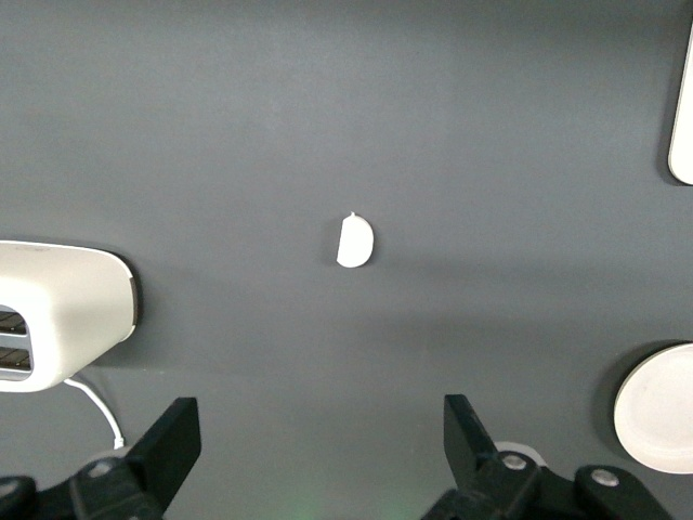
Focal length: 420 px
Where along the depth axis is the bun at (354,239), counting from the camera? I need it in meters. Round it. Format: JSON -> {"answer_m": 0.52}
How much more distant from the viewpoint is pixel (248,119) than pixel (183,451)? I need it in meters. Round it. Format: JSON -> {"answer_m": 0.38}
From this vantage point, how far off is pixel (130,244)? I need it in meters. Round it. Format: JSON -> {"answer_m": 0.57}
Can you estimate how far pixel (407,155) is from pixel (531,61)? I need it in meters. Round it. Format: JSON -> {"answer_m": 0.18}
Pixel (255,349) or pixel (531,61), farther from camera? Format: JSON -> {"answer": "pixel (255,349)"}
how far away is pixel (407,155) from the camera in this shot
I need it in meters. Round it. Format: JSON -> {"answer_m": 0.52}
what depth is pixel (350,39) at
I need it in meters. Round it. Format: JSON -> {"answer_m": 0.49}
